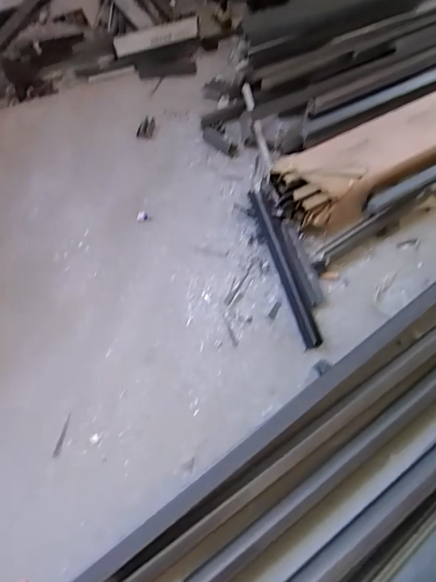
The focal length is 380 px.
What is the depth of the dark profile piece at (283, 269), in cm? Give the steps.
Endpoints: (258, 191), (320, 345)
Physical span ≈ 31.3 cm
Span in pixels = √((320 − 258)² + (345 − 191)²) = 166 px
Depth = focal length × physical span ÷ span in pixels = 380 × 31.3 ÷ 166 = 71.7 cm
